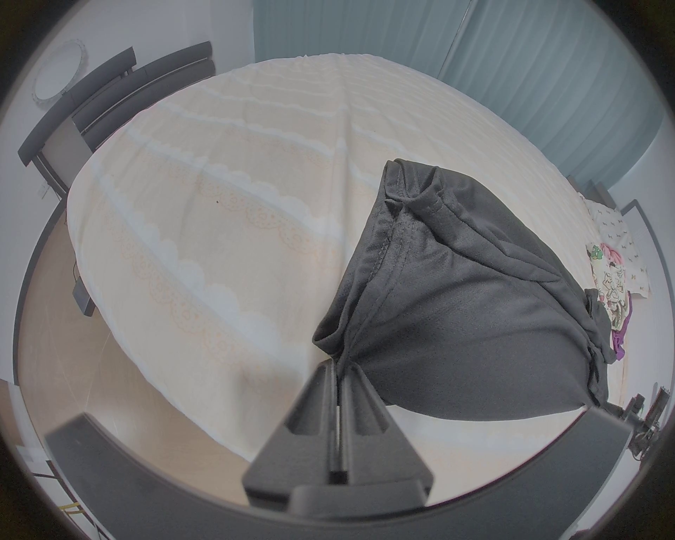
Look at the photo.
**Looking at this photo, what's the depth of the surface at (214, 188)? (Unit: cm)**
12.2

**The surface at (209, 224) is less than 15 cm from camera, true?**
Yes.

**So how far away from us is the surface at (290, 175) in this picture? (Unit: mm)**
136

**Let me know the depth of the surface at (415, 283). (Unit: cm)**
11.1

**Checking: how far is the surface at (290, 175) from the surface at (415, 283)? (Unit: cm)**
12.4

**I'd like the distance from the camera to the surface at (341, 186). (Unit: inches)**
5.4

